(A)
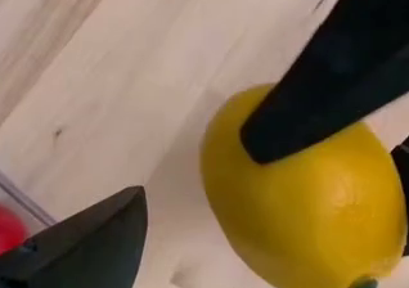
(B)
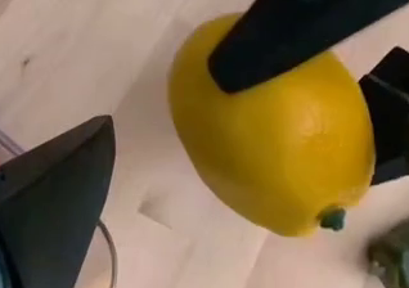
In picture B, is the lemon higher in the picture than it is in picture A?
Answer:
Yes
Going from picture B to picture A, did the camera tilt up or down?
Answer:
Up
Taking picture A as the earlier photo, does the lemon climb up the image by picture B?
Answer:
Yes
